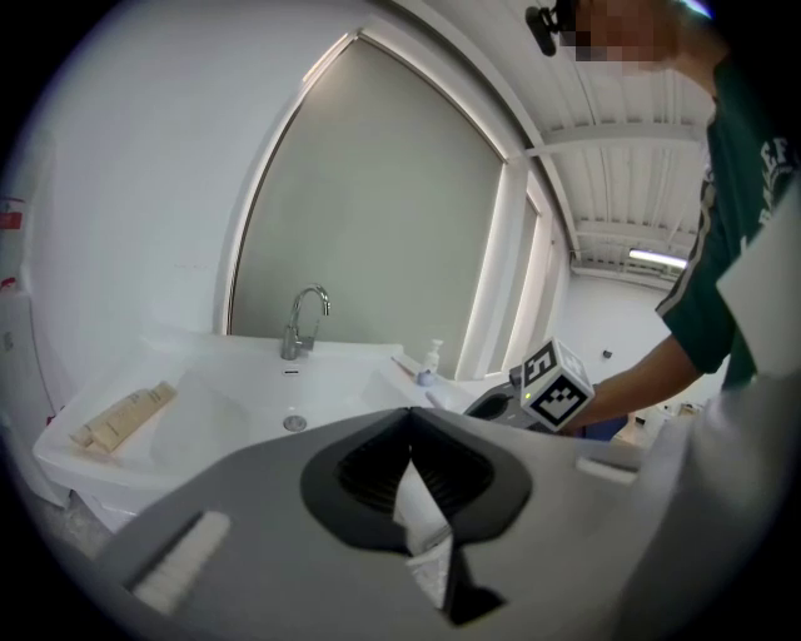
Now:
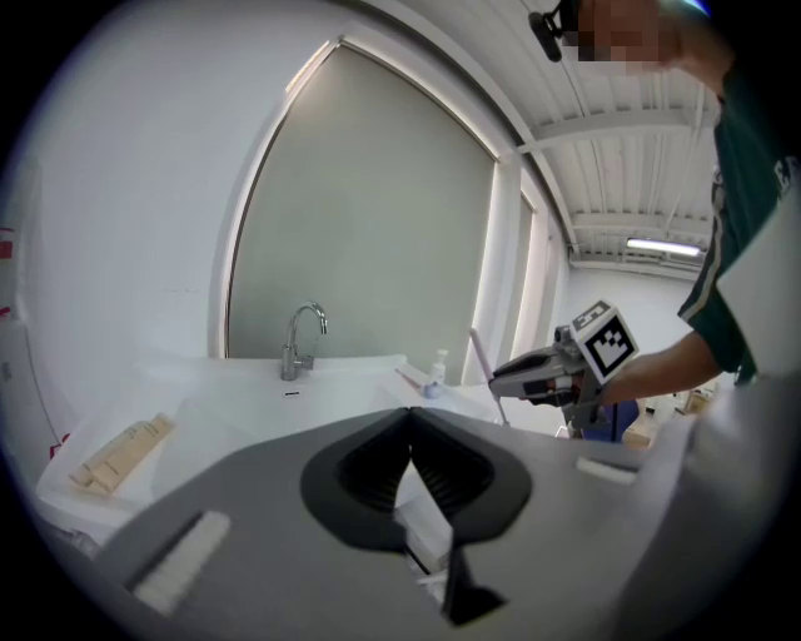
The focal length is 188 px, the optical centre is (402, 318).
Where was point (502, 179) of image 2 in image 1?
[509, 181]
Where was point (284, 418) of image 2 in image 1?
[282, 395]
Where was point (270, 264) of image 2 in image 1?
[277, 248]
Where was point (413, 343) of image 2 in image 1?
[410, 335]
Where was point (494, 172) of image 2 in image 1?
[502, 173]
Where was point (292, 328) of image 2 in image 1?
[295, 309]
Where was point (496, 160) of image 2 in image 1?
[504, 162]
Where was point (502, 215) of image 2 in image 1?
[505, 216]
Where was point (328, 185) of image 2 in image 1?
[337, 176]
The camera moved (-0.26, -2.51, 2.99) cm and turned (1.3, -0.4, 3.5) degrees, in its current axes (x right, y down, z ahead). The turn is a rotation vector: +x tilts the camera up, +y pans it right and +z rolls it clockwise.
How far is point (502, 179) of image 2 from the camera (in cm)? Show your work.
Match in image 1: (509, 181)
Lens distortion: too large to triangulate
Depth ≈ 133.5 cm
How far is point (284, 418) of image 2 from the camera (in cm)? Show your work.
Match in image 1: (282, 395)
Lens distortion: too large to triangulate
Depth ≈ 45.9 cm
